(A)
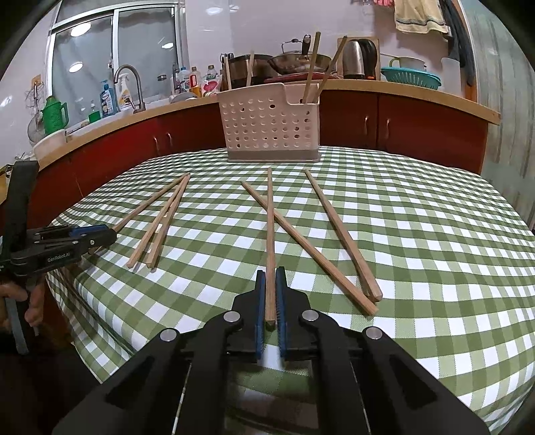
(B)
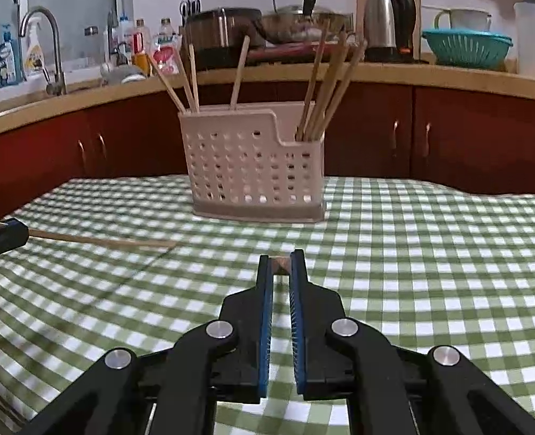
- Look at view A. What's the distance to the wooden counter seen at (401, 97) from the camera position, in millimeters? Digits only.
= 414
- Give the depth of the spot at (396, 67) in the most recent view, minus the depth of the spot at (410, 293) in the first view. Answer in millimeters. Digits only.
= 465
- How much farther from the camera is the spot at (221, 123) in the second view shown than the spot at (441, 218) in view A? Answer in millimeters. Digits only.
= 207
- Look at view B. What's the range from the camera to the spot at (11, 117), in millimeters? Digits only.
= 573
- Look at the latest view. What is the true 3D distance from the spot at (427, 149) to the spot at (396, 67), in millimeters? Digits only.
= 183
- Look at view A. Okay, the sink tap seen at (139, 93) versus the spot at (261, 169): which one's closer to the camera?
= spot at (261, 169)
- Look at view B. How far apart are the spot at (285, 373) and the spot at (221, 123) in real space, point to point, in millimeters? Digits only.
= 285
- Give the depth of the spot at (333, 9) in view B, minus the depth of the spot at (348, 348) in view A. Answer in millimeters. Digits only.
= 1044
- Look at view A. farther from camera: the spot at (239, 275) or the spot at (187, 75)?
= spot at (187, 75)
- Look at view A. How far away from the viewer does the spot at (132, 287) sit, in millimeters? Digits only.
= 135
